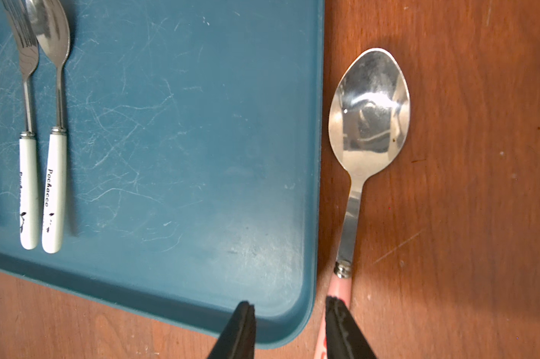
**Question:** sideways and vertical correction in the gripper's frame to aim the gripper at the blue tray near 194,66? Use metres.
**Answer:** left 0.06 meters / up 0.07 meters

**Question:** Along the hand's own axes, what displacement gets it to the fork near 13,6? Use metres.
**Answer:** left 0.22 meters / up 0.11 meters / forward 0.16 meters

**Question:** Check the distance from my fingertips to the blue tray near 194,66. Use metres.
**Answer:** approximately 0.13 meters

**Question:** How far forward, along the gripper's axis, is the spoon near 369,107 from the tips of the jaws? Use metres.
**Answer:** approximately 0.04 meters

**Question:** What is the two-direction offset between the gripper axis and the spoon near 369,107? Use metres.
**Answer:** right 0.03 meters / up 0.06 meters

